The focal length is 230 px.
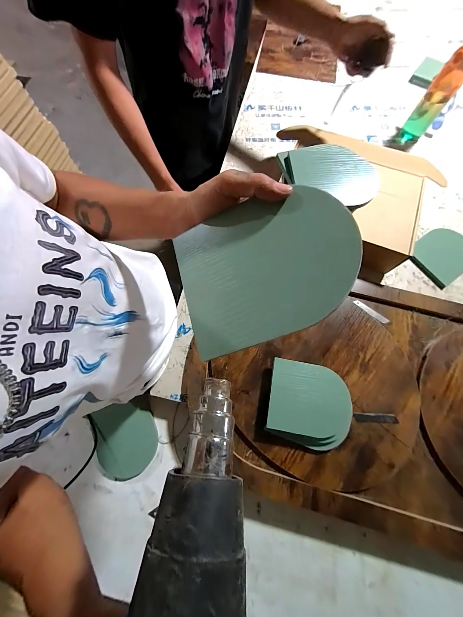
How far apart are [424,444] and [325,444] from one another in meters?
0.236

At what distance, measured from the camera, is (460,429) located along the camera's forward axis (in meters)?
0.526

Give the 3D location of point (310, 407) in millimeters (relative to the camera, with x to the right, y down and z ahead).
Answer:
(170, 215, 497)

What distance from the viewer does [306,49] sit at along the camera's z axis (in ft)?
3.220

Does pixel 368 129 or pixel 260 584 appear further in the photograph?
pixel 368 129

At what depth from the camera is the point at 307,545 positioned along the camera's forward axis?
519 millimetres

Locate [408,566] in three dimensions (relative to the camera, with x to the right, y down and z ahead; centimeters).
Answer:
(38.2, 55.7, 49.7)

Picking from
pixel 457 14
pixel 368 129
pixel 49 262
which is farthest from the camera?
pixel 457 14

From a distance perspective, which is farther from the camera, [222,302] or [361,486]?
[361,486]

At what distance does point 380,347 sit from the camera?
577mm

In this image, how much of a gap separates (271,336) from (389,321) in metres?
0.550

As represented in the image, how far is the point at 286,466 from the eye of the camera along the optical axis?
1.636 ft

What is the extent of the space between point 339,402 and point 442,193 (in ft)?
2.553

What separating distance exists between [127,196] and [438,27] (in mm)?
1741

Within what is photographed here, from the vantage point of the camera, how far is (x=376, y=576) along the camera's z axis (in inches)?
19.25

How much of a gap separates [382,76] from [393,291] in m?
1.001

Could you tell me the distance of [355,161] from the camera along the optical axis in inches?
19.35

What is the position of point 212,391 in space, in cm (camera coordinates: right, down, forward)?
(-1.6, 7.0, 19.4)

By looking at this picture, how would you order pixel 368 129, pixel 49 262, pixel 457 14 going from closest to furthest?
pixel 49 262 < pixel 368 129 < pixel 457 14

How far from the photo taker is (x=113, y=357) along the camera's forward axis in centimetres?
30.6

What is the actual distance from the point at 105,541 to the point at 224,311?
0.619 m

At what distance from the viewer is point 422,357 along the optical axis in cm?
58.1
